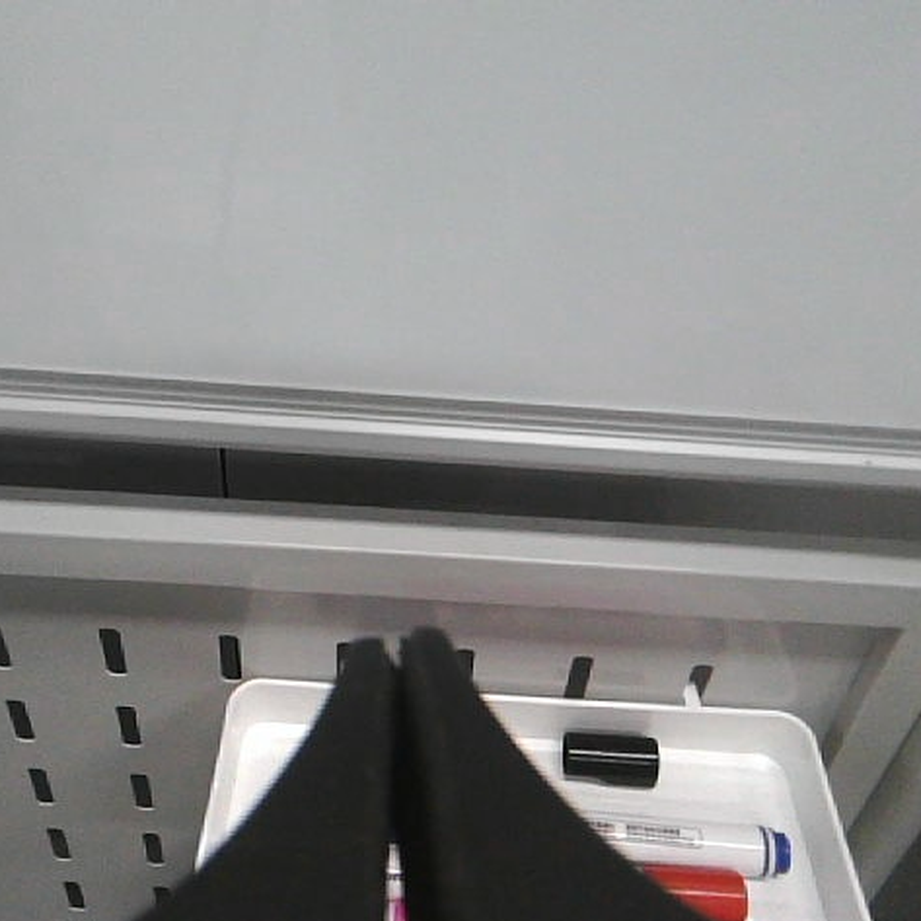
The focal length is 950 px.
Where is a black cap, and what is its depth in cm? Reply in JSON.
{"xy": [608, 756], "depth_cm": 33.2}
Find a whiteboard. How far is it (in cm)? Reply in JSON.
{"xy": [398, 178], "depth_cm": 21.6}
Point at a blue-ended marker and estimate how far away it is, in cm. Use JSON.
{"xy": [709, 844], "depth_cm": 30.5}
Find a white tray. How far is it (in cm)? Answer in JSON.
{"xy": [729, 748], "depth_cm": 33.8}
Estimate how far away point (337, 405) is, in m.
0.255
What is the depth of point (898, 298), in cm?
23.1
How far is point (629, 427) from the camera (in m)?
0.256
